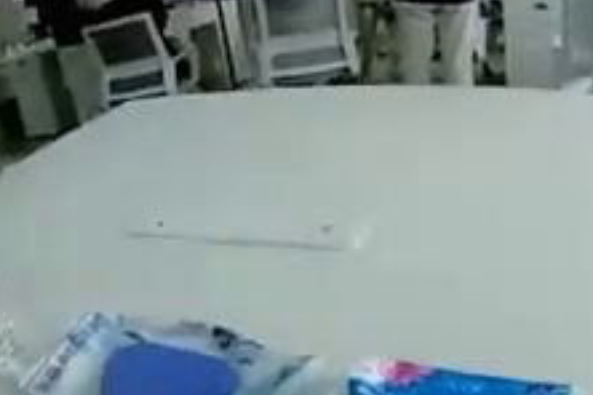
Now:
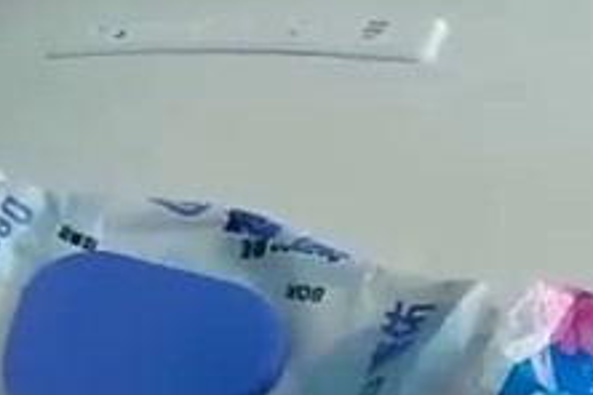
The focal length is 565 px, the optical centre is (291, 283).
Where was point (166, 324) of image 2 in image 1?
[185, 372]
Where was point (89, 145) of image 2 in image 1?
[131, 290]
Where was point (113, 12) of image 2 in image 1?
[133, 199]
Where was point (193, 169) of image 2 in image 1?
[195, 307]
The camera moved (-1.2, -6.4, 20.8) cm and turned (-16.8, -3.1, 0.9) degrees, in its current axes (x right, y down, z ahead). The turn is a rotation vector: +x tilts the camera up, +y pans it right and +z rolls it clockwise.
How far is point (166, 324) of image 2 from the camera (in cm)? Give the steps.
Same point in image 1: (185, 372)
Lens distortion: small
With the camera's turn undone = (185, 372) rotated by (16.8, 3.1, -0.9) degrees = (217, 206)
Disparity in y = 206 - 324 = -118 px
Pixels from centre = 206 - 283 = -77 px
Depth = (focal length × move down - pixels from centre × move ahead) / disparity = (565 × (-6.4) - (-77) × 20.8) / (-118) = (-3616 - (-1601.6)) / (-118) = -2014.4 / (-118) = 17.1 cm
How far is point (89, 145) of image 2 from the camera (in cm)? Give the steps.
Same point in image 1: (131, 290)
Lens distortion: too large to triangulate
Depth by eye ≈ 28.3 cm
